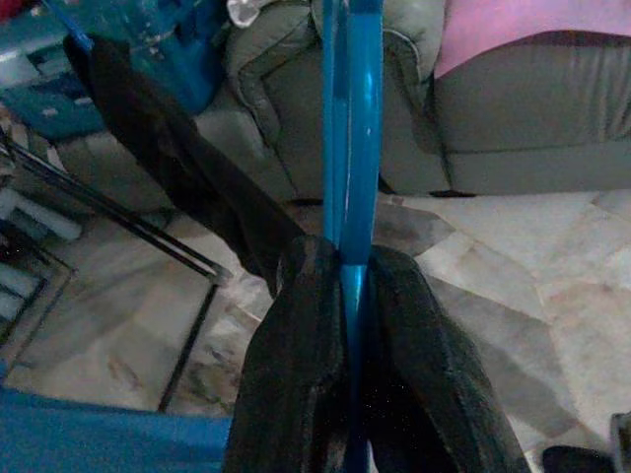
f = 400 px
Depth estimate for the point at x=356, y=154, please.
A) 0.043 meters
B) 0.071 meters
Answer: B)
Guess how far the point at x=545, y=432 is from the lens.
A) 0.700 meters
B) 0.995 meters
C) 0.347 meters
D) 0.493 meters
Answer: A)
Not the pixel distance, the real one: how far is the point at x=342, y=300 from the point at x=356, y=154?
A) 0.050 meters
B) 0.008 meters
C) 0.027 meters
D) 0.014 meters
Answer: C)
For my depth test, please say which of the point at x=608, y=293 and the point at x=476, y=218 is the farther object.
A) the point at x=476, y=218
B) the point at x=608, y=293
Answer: A)
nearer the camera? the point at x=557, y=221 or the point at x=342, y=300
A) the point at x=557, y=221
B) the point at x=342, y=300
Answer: B)
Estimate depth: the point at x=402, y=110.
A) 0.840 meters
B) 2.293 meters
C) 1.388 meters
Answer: A)
